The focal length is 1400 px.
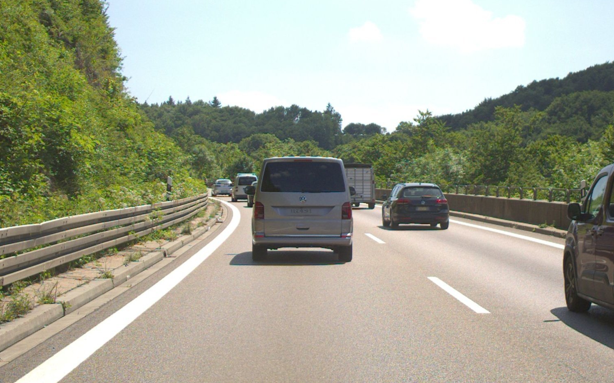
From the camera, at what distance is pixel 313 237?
24772 millimetres

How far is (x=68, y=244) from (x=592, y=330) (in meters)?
8.21

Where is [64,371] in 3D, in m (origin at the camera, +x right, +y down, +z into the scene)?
(-1.91, 1.41, 11.06)

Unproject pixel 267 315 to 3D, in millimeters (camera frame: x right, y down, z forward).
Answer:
(-440, 1379, 15639)

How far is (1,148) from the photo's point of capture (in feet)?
88.2

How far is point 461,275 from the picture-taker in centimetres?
2221

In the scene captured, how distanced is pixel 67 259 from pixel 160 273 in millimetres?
3533

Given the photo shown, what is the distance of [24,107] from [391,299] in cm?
1475

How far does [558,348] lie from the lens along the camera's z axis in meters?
12.8

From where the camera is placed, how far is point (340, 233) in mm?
24754

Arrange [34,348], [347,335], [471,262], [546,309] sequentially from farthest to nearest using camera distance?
1. [471,262]
2. [546,309]
3. [347,335]
4. [34,348]

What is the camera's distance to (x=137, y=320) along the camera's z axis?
1505cm

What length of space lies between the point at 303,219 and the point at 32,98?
7982 millimetres

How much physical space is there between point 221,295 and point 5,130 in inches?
500

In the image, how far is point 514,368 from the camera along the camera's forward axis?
1141 cm

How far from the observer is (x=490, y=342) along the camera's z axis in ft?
43.5

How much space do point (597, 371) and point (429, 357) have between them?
1.50 meters

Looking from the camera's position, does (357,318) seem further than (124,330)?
Yes

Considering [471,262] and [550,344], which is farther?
[471,262]

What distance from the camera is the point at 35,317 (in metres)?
14.0

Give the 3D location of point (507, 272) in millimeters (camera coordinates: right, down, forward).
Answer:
(3352, 1344, 23397)

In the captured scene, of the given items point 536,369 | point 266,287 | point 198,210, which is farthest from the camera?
point 198,210

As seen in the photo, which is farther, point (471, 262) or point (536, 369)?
point (471, 262)
